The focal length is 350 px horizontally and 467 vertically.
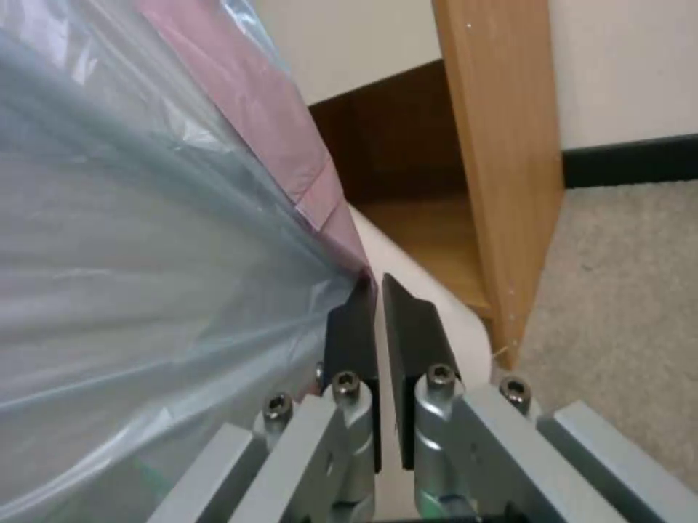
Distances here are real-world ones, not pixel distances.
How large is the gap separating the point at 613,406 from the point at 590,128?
0.391m

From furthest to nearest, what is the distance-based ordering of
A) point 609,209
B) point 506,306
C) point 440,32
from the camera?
1. point 609,209
2. point 506,306
3. point 440,32

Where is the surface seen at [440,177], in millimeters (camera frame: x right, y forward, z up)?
(166, 657, 117)

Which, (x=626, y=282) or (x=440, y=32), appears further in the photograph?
(x=626, y=282)

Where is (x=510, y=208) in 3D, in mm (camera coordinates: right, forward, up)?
(187, 414, 47)

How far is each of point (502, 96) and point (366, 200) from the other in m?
0.359

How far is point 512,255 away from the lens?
0.426 metres

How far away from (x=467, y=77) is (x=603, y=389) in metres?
0.288

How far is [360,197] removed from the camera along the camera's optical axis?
72.9cm

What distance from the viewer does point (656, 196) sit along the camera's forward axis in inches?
20.83

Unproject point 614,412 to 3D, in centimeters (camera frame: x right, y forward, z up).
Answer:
(26.9, 35.9, -11.6)

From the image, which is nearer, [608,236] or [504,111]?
[504,111]

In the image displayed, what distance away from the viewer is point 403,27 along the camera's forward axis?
0.326 meters

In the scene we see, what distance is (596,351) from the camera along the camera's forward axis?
0.409 m

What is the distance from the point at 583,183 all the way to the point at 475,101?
413 millimetres

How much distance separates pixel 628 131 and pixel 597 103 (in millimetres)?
61

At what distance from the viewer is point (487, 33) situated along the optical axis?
0.348m

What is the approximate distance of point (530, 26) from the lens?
17.91 inches

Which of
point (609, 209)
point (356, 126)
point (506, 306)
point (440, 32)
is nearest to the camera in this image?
point (440, 32)

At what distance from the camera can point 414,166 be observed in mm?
739

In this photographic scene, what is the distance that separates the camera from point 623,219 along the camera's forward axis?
527 mm

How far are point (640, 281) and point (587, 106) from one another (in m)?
0.254

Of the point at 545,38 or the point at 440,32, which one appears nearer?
the point at 440,32
